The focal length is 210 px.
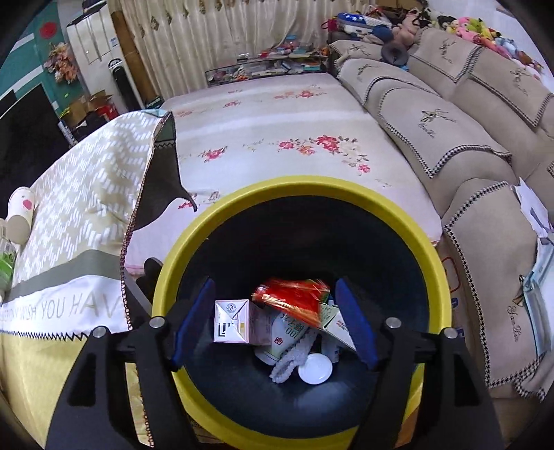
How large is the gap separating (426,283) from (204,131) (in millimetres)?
1404

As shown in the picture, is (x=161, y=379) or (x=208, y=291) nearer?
(x=161, y=379)

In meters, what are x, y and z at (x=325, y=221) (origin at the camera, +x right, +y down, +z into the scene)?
(0.051, -0.006, 0.210)

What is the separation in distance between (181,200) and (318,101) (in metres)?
1.154

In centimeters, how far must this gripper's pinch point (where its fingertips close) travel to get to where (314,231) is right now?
10.6

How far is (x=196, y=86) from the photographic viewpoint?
2.062 meters

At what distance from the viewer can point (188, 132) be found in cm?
126.8

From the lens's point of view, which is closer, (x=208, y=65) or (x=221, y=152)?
(x=221, y=152)

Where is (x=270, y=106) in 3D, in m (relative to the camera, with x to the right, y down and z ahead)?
(-0.032, -0.840, 1.320)

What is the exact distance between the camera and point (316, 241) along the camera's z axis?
9.09 inches

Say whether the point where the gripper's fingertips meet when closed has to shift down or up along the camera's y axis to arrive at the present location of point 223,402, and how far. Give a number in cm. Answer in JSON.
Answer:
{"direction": "down", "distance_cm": 11.2}

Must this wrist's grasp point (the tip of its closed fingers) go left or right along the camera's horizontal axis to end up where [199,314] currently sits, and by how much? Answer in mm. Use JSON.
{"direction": "left", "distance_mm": 35}

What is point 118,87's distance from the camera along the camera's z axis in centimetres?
136.1

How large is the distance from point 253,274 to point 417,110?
997 millimetres

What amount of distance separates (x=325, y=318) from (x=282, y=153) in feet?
2.969

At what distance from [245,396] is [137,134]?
0.364 m

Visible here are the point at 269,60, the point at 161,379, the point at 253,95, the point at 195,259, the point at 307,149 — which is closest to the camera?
the point at 161,379

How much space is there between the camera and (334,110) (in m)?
1.204

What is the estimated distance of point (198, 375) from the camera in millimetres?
139

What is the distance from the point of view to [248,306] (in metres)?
0.210

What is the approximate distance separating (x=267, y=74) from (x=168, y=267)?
2263 mm

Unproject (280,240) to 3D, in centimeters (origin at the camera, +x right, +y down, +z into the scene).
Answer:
(0.6, 1.5, 23.1)

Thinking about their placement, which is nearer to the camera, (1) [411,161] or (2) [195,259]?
(2) [195,259]

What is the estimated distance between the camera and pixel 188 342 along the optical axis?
70 mm

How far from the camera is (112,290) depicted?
11.9 cm

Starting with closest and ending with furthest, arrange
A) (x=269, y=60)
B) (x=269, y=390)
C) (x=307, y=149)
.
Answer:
(x=269, y=390) → (x=307, y=149) → (x=269, y=60)

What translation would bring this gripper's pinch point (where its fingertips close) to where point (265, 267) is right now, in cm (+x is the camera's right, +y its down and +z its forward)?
(-1.2, 1.2, 12.4)
